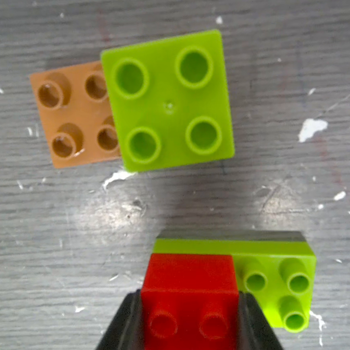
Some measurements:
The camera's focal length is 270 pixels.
Need depth of the tan brick at (72, 116) from the camera. No need to be exact.
The depth is 9 cm.
Compare the depth of the red lego brick at (190, 285) and the lime green square brick at (167, 101). Which is farther?
The red lego brick is the farther one.
Nearer to camera: point (73, 299), or the lime green oblong brick at (277, 276)?
The lime green oblong brick at (277, 276), I think.
Looking at this photo, what's the depth of point (192, 122)? No need to be exact.
7 cm or so.
What is the distance between the lime green square brick at (167, 101) and the lime green oblong brick at (277, 276), measured point to point? No need to be exact.
About 7 cm, straight-line.
Say which is nearer to the lens: point (76, 292) or point (136, 294).
Point (136, 294) is closer to the camera.
Can you tell how far point (79, 321) is from the camera? No need to be exact.
Somewhere near 13 cm.
How much distance separates the camera from point (221, 85)? No need to be exact.
Somewhere near 6 cm.
